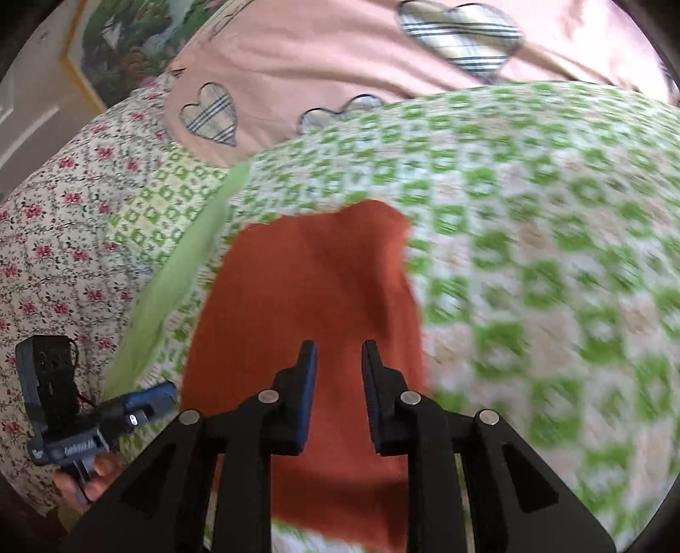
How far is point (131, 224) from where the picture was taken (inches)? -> It's 21 inches away.
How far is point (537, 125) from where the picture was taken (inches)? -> It's 8 inches away.
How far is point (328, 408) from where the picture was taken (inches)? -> It's 6 inches away.
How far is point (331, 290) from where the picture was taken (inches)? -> It's 8 inches away.
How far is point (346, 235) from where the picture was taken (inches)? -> It's 9 inches away.
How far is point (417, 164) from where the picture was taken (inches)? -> It's 12 inches away.
